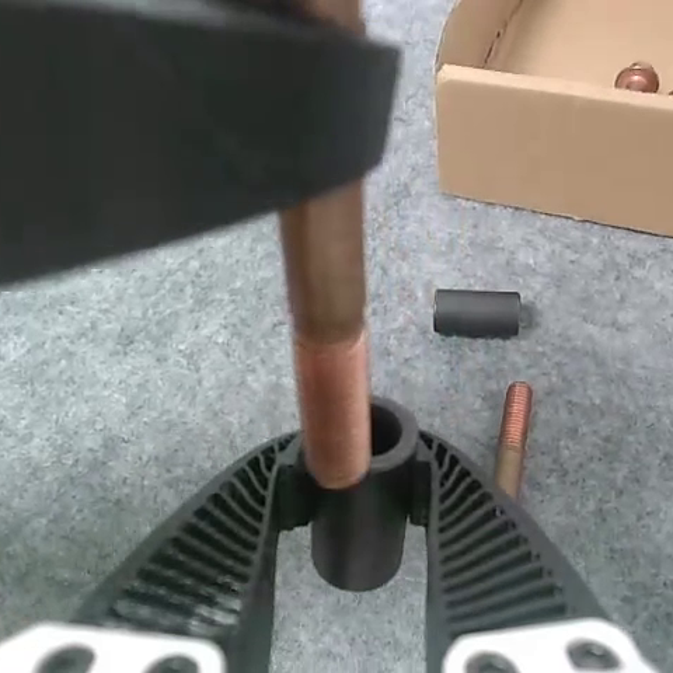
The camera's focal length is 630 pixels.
If the black sleeve @ (355, 540) were nudged slightly leftward in the image, would it get farther sideways from the loose bolt @ (512, 438)?
yes
If the gripper were lined up over the loose bolt @ (512, 438) but meant to reach the black sleeve @ (355, 540), which way should it shift in the image, right or left?
left
With pixel x increasing to the right, is the loose sleeve @ (474, 310)'s x-coordinate minus the image centre's x positive or negative?
positive
